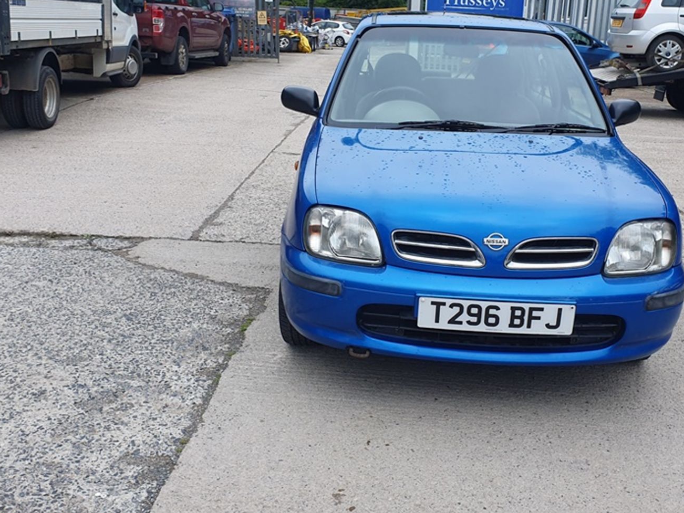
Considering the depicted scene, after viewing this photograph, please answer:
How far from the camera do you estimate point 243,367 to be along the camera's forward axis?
349 cm

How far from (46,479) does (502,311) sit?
1.68 metres

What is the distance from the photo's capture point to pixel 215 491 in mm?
2589

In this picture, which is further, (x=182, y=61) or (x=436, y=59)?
(x=182, y=61)

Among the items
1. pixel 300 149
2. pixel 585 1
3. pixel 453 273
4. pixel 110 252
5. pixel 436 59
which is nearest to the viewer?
pixel 453 273

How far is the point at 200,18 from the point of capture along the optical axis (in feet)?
59.1

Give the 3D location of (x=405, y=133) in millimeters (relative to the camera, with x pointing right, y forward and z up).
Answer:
(310, 3772, 603)

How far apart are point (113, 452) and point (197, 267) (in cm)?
213

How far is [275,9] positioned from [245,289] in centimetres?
1979

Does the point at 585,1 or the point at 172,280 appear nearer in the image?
the point at 172,280

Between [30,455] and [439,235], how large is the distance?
1.66 metres

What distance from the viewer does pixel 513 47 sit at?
438 cm

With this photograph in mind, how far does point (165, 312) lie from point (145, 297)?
263 mm

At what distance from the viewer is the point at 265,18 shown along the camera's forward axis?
23.4 m

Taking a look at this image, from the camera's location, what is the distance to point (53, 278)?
455cm

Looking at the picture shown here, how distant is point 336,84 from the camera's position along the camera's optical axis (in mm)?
4233

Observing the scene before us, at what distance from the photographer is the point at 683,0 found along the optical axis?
12.7 metres

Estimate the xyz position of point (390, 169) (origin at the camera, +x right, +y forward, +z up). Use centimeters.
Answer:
(21, 327, 37)

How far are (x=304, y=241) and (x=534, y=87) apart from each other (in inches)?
71.1

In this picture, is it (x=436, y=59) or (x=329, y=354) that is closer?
(x=329, y=354)

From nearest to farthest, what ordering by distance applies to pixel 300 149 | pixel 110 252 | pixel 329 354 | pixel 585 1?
pixel 329 354
pixel 110 252
pixel 300 149
pixel 585 1

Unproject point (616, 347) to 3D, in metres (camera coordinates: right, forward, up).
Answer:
(1.07, 2.99, -0.36)

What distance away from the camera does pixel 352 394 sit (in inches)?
128
